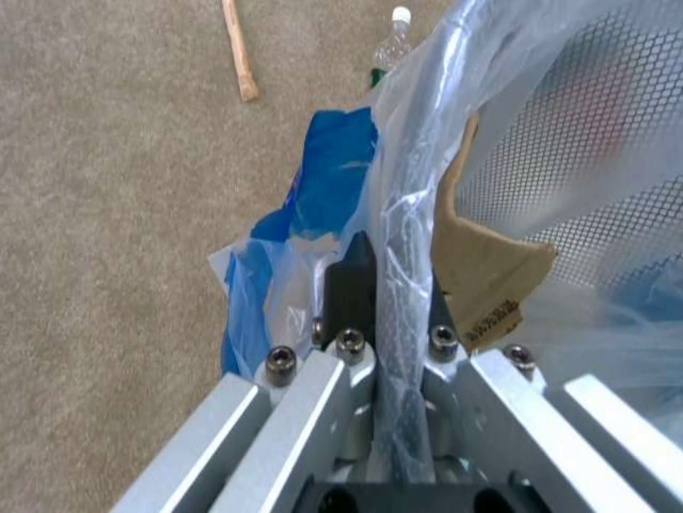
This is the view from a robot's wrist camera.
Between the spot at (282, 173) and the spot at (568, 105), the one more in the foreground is the spot at (568, 105).
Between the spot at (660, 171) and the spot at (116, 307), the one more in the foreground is the spot at (660, 171).
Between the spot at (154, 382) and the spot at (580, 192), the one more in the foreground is the spot at (580, 192).
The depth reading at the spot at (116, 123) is 43 centimeters.
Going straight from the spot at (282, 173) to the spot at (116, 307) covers 23 centimeters.
